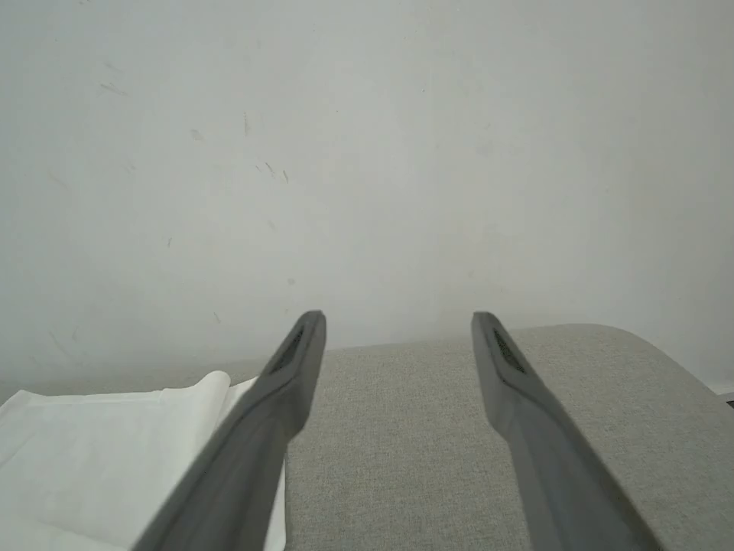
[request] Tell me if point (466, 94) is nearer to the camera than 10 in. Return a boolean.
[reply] false
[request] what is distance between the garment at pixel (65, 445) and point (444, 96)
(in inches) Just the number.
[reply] 22.2
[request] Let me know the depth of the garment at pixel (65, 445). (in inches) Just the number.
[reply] 13.7
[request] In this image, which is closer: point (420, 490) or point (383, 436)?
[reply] point (420, 490)
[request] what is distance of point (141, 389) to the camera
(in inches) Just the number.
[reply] 17.4
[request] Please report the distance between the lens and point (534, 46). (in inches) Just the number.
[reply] 19.0
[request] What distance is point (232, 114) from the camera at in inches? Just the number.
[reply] 20.6
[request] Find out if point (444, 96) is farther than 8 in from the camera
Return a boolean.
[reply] true
